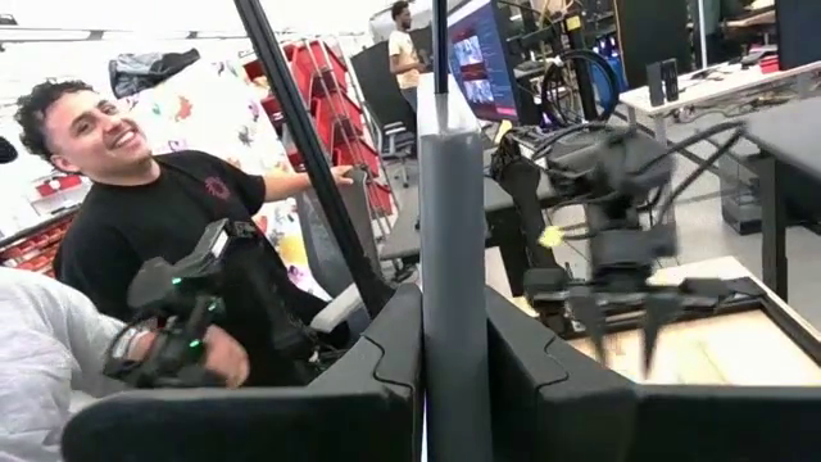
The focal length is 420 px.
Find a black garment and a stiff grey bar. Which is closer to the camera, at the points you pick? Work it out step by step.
Black garment: pixel (137, 223), depth ~ 78.9 cm
Stiff grey bar: pixel (452, 173), depth ~ 7.4 cm
Compare the depths: 7.4 < 78.9
Closer: stiff grey bar
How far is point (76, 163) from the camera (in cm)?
79.2
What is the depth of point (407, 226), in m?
1.483
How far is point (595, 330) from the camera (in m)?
0.425
